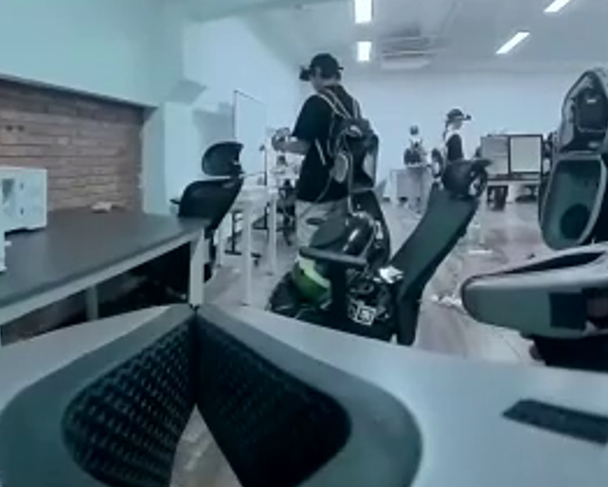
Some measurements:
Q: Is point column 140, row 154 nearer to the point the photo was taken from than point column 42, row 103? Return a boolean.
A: false
